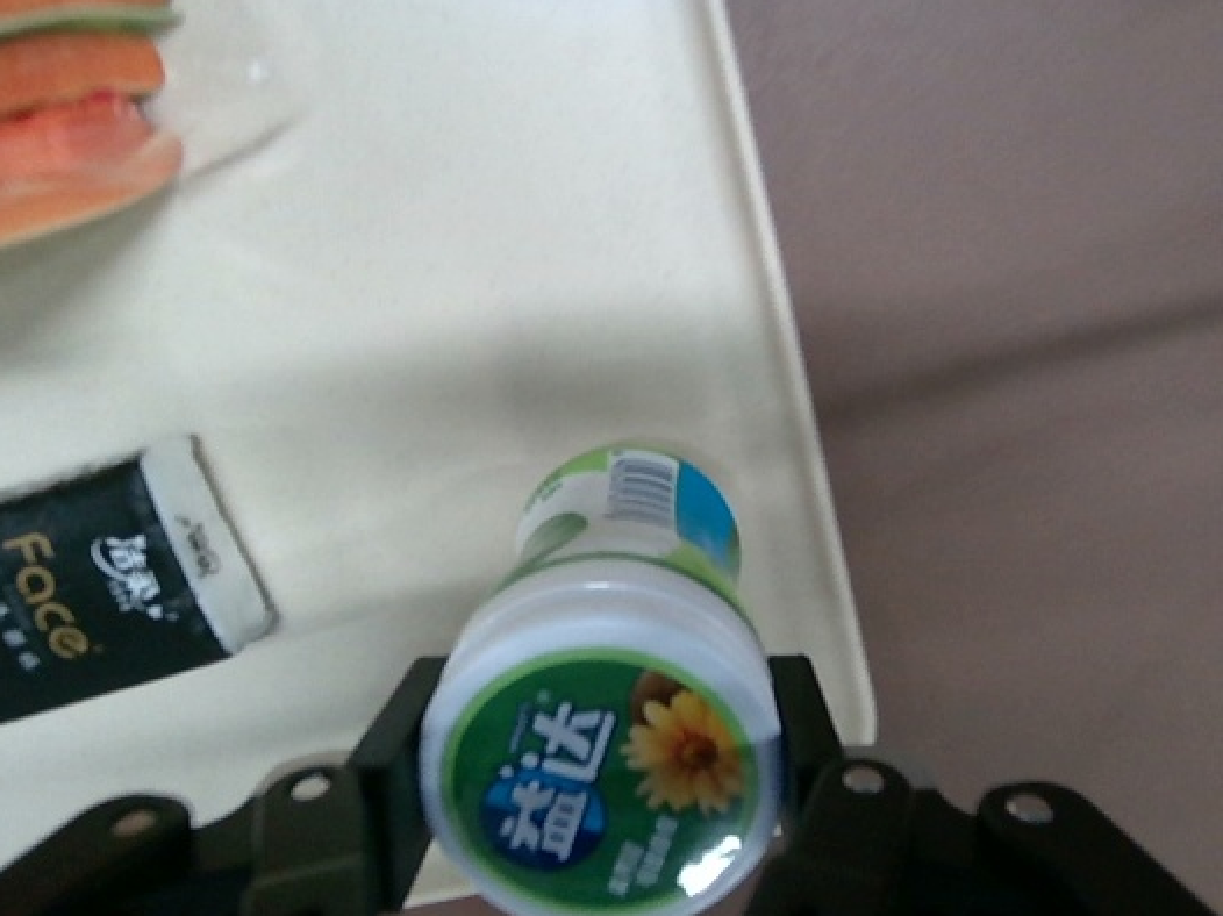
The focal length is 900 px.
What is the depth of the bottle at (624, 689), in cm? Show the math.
True span ≈ 4.9 cm
Edge pixels: (423, 725), (767, 665)
Span in the image = √((767 − 423)² + (725 − 665)²) = 349 px
Distance = focal length × true span ÷ span in the image = 900 × 4.9 ÷ 349 = 12.6 cm
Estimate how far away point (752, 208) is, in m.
0.214
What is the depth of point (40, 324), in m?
0.221
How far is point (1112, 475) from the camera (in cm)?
23.0
